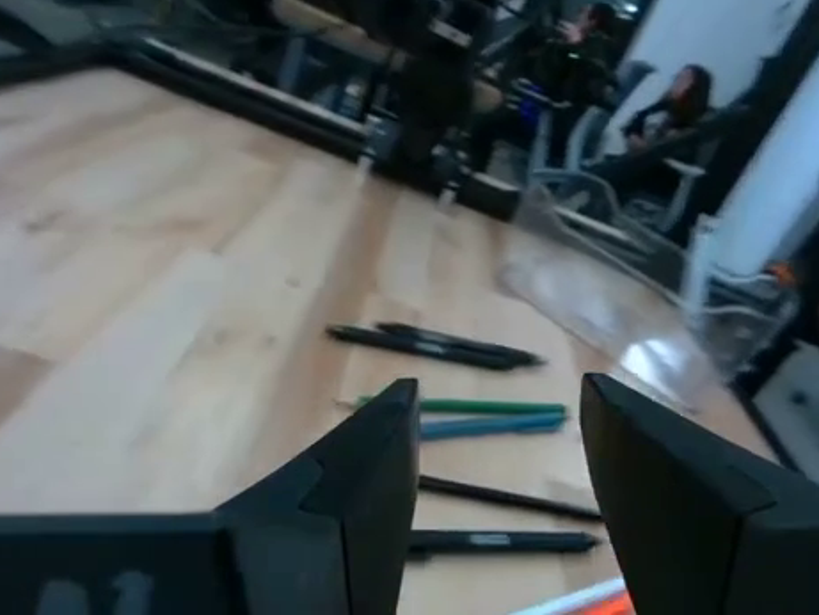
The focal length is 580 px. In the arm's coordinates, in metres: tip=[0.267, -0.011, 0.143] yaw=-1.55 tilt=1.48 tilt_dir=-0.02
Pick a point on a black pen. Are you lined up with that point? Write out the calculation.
Black pen: at (350, 333)
Where the gripper would land, going straight down: below the image
Error right in the image ≈ -0.023 m
Error up in the image ≈ 0.252 m
Image right, in the arm's axes = (cos(yaw), sin(yaw)) = (cos(-1.55), sin(-1.55)) = (0.021, -1.000)
Image up, in the arm's axes = (-sin(yaw), cos(yaw)) = (1.000, 0.021)
Move = error right · image right + error up · image up = -0.023 · (0.021, -1.000) + 0.252 · (1.000, 0.021) = (0.252, 0.028) m
New position = tip + move = (0.267, -0.011) + (0.252, 0.028) = (0.519, 0.017) m
Distance to move = √(0.252² + 0.028²) = 0.254 m
Lined up (within 0.02 m)? 0.254 ≥ 0.02, so no
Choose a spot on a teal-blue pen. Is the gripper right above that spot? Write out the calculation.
Teal-blue pen: at (542, 422)
Where the gripper would land, going straight down: below the image
Error right in the image ≈ 0.119 m
Error up in the image ≈ 0.226 m
Image right, in the arm's axes = (cos(yaw), sin(yaw)) = (cos(-1.55), sin(-1.55)) = (0.021, -1.000)
Image up, in the arm's axes = (-sin(yaw), cos(yaw)) = (1.000, 0.021)
Move = error right · image right + error up · image up = 0.119 · (0.021, -1.000) + 0.226 · (1.000, 0.021) = (0.228, -0.114) m
New position = tip + move = (0.267, -0.011) + (0.228, -0.114) = (0.495, -0.125) m
Distance to move = √(0.228² + (-0.114)²) = 0.255 m
Lined up (within 0.02 m)? 0.255 ≥ 0.02, so no
